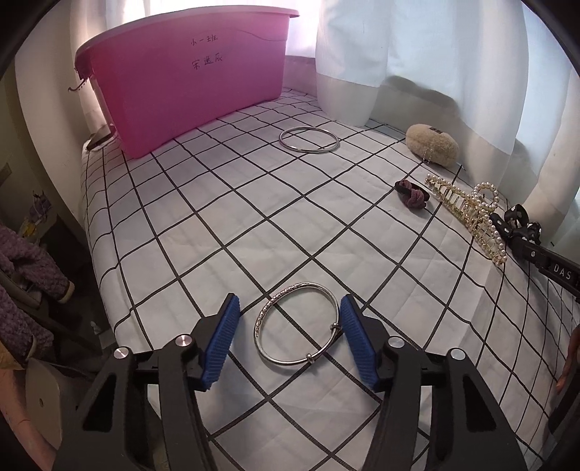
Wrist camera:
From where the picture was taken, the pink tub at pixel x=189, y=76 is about 20.7 cm away.
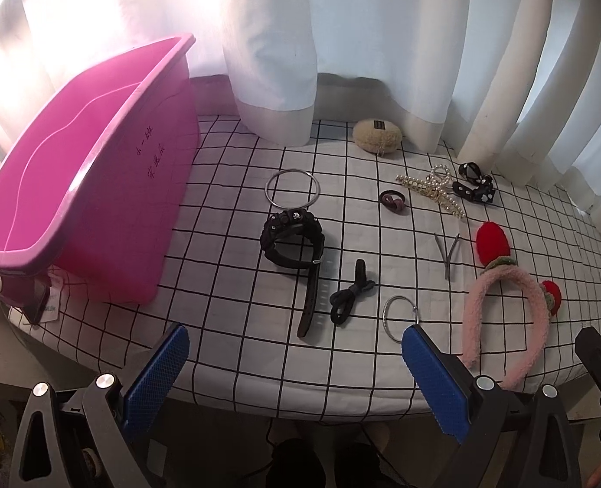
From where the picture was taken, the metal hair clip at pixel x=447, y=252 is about 31.2 cm away.
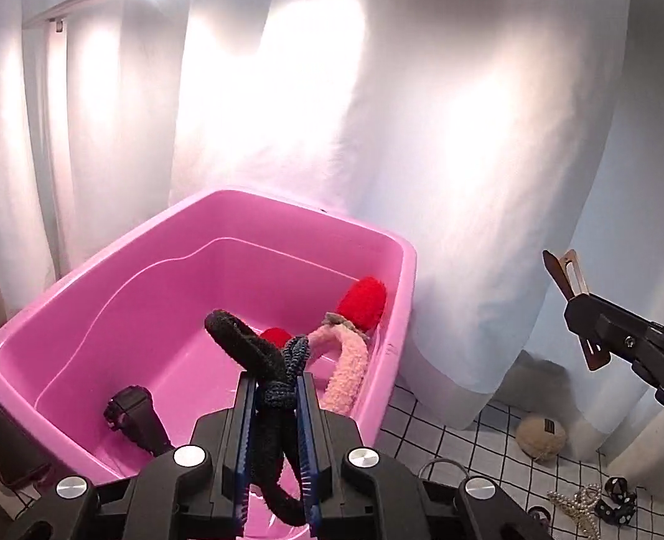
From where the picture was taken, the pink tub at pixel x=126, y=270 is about 31.2 cm away.
